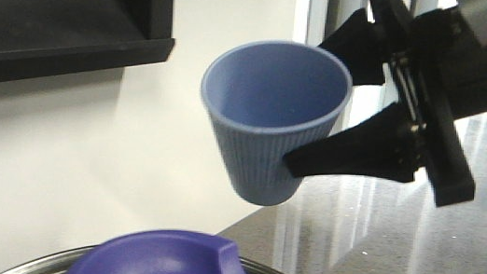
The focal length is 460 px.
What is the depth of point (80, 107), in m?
0.483
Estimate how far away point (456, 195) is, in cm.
24.5
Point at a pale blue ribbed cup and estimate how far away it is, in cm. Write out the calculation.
Position in the image: (274, 95)
Endpoints: (227, 170), (301, 44)
Apparent span = √((301 − 227)² + (170 − 44)²) = 146 px
Physical span ≈ 9.5 cm
Distance = focal length × physical span / apparent span = 460 × 9.5 / 146 = 29.9 cm
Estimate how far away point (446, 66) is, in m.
0.266
